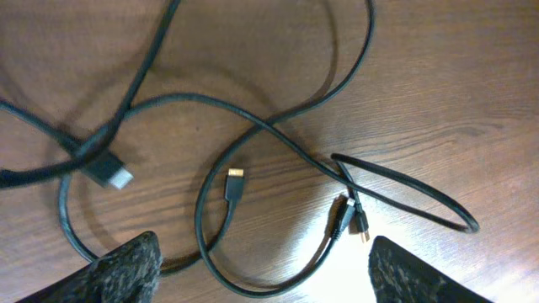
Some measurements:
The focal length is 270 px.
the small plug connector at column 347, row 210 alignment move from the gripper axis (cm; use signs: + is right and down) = 7.8, 10.2
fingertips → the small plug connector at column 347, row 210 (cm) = 19.8
